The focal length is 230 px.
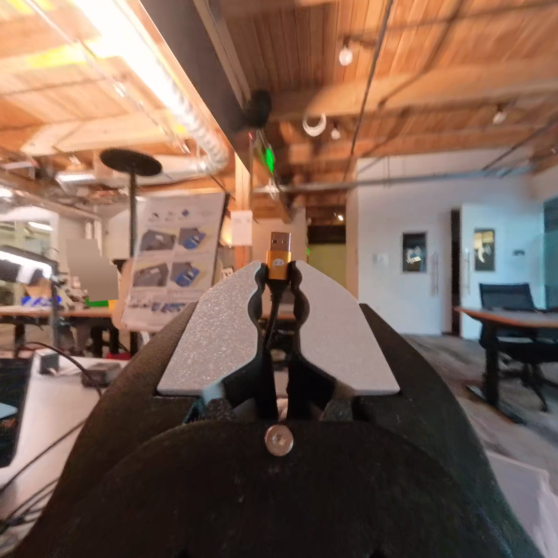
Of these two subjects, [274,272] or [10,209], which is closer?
[274,272]

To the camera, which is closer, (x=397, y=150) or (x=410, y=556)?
(x=410, y=556)

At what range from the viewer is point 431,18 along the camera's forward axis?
7.124 feet

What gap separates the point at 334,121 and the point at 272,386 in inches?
168.95

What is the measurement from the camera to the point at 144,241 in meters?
0.757

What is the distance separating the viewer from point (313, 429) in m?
0.052

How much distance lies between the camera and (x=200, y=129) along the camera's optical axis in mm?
2528

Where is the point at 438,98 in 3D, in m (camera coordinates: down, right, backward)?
(-2.078, 1.831, -2.694)

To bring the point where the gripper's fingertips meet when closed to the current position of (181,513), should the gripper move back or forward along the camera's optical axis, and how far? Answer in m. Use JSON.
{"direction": "back", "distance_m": 0.104}

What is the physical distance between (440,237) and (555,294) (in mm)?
1941

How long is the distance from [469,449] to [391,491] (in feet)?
0.078

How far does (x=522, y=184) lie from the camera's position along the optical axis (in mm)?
4187

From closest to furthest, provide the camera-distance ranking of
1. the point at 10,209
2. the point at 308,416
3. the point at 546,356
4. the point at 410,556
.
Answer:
the point at 410,556 → the point at 308,416 → the point at 546,356 → the point at 10,209

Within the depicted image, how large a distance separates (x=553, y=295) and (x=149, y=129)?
6.848 metres

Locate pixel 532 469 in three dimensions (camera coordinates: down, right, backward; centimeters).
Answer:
(19.3, 25.7, -23.7)

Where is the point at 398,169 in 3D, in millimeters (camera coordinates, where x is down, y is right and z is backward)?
(-2100, 2295, -4481)

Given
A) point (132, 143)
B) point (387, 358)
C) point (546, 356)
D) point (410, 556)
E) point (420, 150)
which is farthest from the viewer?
point (420, 150)

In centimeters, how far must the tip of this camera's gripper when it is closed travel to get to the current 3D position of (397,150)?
482.9

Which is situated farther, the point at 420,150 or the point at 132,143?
the point at 420,150

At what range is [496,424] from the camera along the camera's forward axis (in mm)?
1651

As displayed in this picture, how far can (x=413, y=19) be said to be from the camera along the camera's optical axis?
2180 millimetres

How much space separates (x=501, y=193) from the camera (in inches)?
167.00

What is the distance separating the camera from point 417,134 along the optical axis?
3.867 meters

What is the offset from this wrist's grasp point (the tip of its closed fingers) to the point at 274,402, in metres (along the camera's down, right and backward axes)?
(0.085, -0.002, -0.001)

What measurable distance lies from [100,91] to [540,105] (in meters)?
5.866

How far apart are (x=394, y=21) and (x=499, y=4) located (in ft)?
2.848

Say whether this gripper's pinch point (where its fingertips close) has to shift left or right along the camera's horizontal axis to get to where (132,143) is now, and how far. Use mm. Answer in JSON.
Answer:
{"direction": "left", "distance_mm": 2111}
